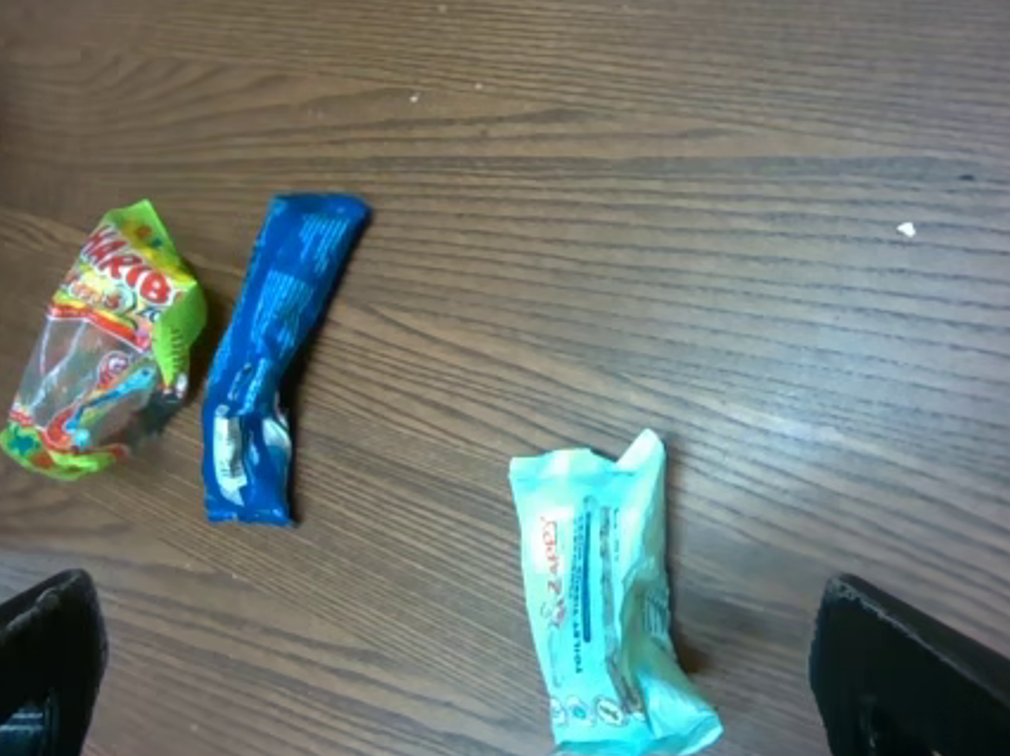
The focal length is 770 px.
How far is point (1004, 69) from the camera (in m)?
0.31
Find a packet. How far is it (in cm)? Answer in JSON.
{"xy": [631, 712], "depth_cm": 27.9}
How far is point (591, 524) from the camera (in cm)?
30.9
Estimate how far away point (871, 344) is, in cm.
31.2
